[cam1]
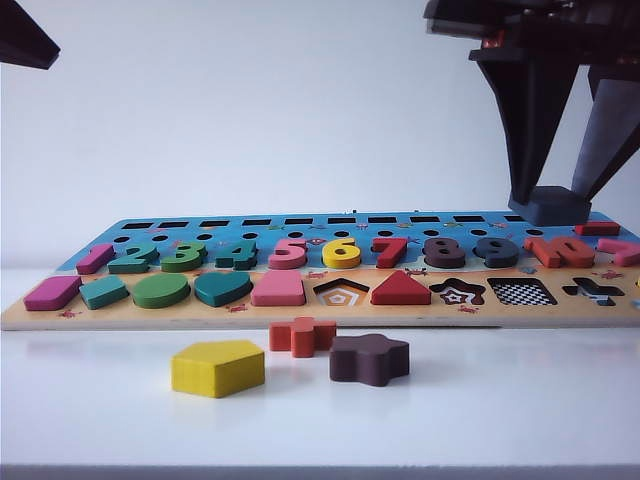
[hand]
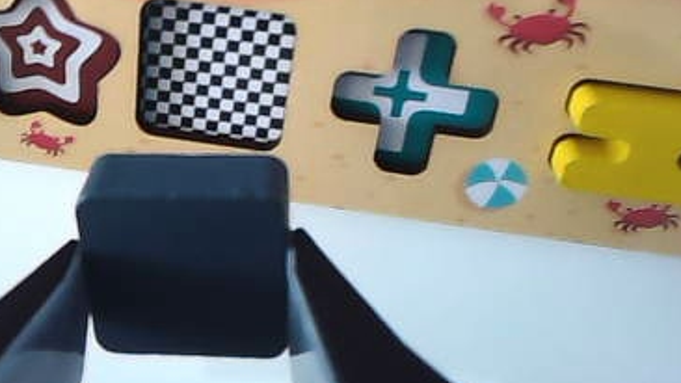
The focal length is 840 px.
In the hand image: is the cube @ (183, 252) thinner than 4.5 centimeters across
Yep
